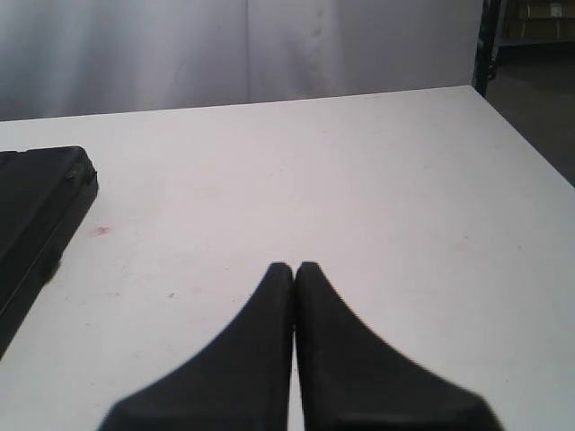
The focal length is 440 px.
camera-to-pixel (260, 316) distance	8.6 centimeters
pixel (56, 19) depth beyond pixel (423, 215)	29.7 centimeters
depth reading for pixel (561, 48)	257.6 centimeters
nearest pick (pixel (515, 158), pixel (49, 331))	Pixel (49, 331)
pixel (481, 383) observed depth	28.4 centimeters
